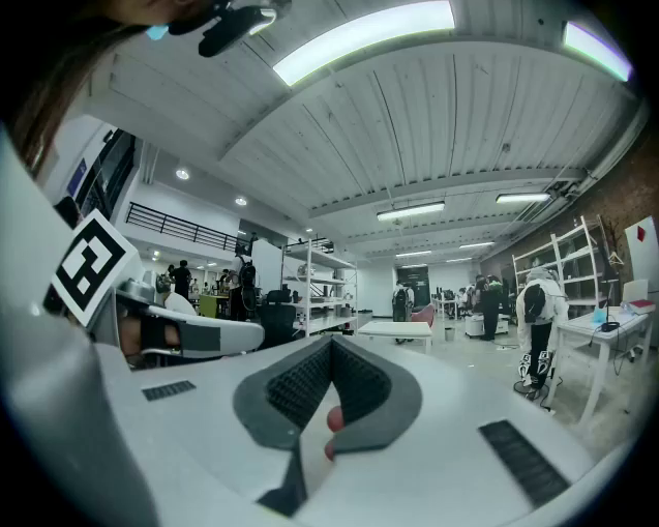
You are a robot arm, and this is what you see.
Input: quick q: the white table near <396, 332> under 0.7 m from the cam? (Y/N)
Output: N
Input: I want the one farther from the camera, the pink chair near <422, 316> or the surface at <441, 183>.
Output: pink chair near <422, 316>
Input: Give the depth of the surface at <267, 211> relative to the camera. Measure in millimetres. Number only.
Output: 7299
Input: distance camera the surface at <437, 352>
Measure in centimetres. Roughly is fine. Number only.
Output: 243
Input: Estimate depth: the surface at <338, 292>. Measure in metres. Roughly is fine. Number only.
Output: 4.12
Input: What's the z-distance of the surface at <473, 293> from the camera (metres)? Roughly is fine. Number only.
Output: 4.64
